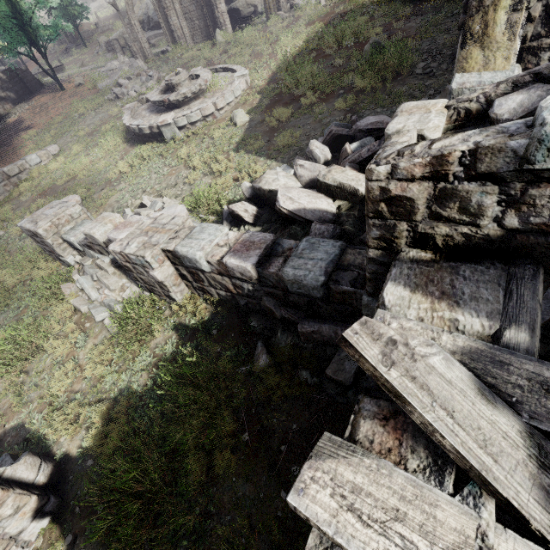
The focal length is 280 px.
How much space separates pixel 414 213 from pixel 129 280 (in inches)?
266

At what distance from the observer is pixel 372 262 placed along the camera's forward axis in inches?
101

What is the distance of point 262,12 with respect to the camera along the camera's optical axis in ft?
93.0

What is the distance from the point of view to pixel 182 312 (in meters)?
5.97

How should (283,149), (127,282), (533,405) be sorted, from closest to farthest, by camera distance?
(533,405) < (127,282) < (283,149)

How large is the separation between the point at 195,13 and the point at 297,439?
1096 inches

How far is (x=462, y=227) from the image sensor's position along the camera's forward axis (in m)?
1.94

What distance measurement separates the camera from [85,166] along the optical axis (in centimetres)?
1332

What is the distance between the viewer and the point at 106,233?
661 centimetres

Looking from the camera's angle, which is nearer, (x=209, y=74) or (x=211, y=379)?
(x=211, y=379)

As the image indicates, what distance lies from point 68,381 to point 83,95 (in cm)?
2461

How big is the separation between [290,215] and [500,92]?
3.51 m

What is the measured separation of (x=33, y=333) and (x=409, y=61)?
515 inches

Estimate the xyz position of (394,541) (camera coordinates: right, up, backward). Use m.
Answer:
(0.47, -1.04, -1.08)

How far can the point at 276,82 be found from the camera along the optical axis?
1176 cm

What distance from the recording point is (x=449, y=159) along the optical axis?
5.50ft

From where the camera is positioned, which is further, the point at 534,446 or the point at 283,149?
the point at 283,149

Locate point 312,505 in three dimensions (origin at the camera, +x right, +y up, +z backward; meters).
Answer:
(0.16, -1.02, -1.21)

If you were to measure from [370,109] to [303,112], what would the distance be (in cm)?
227

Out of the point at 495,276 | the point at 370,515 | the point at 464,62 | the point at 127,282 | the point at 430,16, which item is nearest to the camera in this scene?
the point at 370,515

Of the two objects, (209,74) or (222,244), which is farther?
(209,74)

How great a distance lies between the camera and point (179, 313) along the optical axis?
19.9ft

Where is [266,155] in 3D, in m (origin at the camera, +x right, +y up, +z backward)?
(-0.26, 3.74, -8.64)
